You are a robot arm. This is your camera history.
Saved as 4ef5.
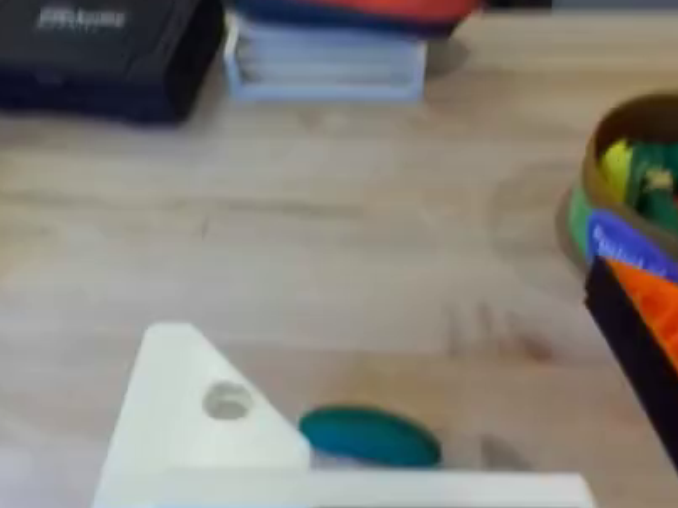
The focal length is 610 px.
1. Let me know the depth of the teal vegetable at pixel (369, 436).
About 382 mm.
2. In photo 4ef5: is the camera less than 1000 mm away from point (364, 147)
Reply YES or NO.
YES.
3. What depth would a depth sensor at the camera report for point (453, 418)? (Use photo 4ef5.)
About 417 mm.
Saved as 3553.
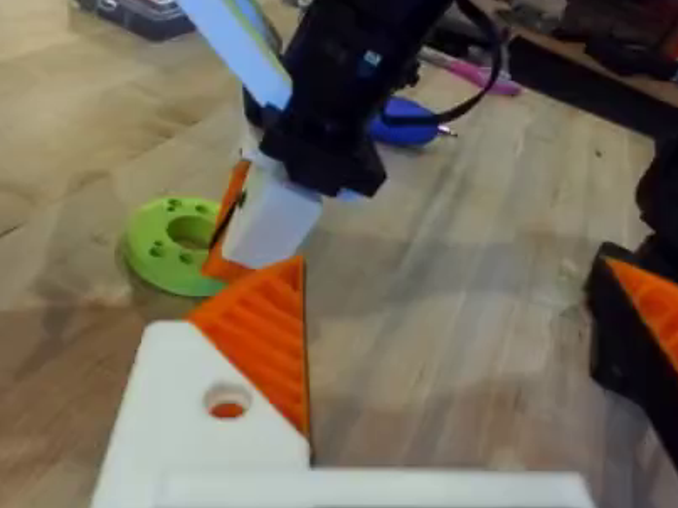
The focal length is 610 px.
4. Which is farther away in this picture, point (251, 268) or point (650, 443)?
Point (650, 443).
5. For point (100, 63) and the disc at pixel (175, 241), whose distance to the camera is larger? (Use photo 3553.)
Point (100, 63).
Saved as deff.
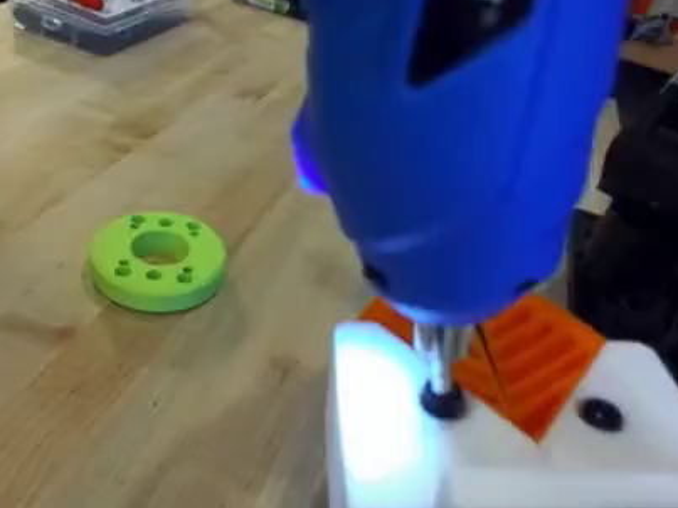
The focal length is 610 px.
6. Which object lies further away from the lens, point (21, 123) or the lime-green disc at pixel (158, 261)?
Point (21, 123).
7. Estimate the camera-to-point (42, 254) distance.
About 399 mm.
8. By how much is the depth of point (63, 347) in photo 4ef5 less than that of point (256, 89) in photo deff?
234 mm.
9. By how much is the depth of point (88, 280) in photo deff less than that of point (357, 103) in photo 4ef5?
199 mm.
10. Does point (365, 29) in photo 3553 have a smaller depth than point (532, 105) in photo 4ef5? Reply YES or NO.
YES.
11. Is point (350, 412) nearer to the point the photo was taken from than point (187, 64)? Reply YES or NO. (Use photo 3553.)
YES.
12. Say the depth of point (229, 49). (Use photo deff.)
About 766 mm.
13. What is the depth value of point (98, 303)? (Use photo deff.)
About 374 mm.
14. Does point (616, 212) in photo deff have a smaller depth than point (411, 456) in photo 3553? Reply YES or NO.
NO.
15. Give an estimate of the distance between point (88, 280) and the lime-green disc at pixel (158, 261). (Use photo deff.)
About 48 mm.
